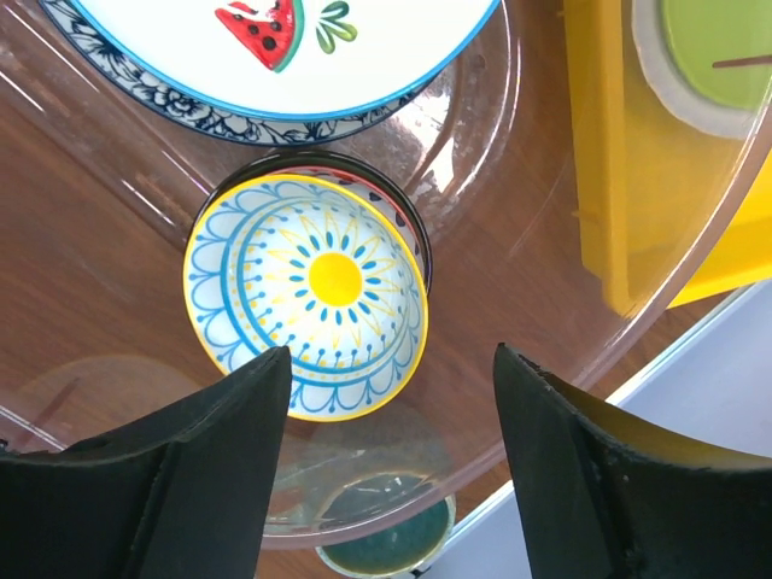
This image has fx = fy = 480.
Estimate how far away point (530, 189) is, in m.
0.323
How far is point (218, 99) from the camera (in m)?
0.200
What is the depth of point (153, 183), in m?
0.283
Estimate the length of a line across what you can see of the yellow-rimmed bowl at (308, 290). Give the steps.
Actual span ≈ 11.9 cm
Edge pixels: (198, 221), (416, 365)
Apparent span = sqrt((416 - 198)^2 + (365 - 221)^2) = 261 px
